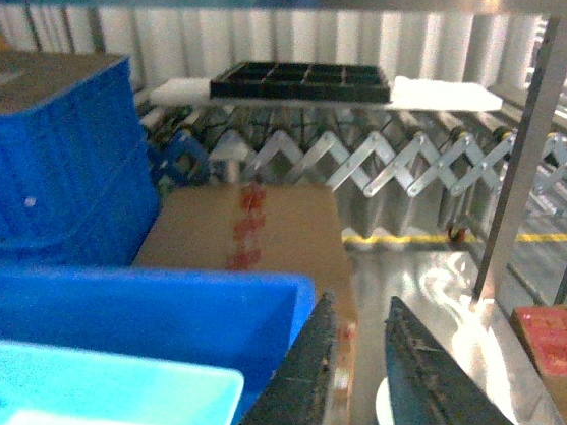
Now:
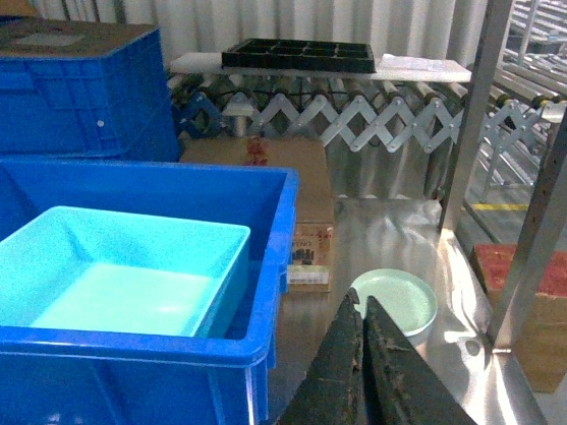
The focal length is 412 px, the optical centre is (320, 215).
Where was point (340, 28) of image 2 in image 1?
[345, 45]
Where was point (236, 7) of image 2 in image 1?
[227, 26]
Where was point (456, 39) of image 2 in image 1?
[474, 54]
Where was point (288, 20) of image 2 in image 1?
[286, 37]
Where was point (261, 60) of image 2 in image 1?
[256, 89]
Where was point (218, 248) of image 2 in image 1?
[196, 400]
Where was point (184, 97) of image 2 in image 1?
[166, 133]
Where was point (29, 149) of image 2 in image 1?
out of view
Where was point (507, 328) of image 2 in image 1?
out of view
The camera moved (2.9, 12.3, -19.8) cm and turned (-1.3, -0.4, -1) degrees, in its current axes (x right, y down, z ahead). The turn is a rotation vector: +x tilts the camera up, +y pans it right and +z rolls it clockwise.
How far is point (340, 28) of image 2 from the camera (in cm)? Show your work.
Same point in image 1: (345, 45)
Lens distortion: small
With the camera's turn undone = (345, 45) rotated by (1.3, 0.4, 1) degrees = (351, 34)
Parallax in x = 351 - 340 = 11 px
Pixels from centre = 351 - 320 = 31 px
Depth = (focal length * move right - pixels from centre * move ahead) / parallax = (412 * 2.9 - 31 * (-19.8)) / 11 = (1194.8 - (-613.8)) / 11 = 1808.6 / 11 = 164.4 cm
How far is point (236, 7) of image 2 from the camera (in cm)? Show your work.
Same point in image 1: (227, 26)
Lens distortion: small
With the camera's turn undone = (227, 26) rotated by (1.3, 0.4, 1) degrees = (232, 13)
Parallax in y = 13 - 7 = 6 px, too small to triangulate
Depth: about 166.5 cm
